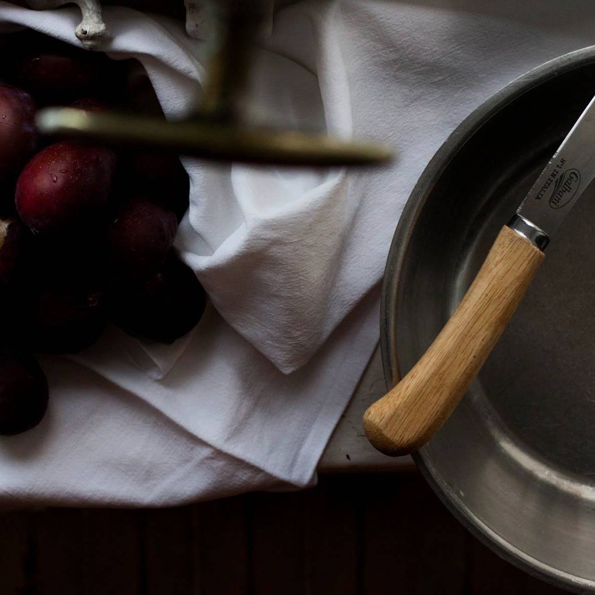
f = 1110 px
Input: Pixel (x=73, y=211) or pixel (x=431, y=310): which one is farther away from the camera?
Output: pixel (x=431, y=310)
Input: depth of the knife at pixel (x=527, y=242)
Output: 38.4 centimetres
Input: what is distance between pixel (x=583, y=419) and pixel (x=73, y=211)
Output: 21.9 centimetres
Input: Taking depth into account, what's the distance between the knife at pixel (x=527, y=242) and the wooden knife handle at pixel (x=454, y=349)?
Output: 4.5 centimetres
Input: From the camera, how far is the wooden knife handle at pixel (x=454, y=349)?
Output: 38.0 centimetres
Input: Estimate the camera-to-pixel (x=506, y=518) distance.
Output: 43.0 centimetres
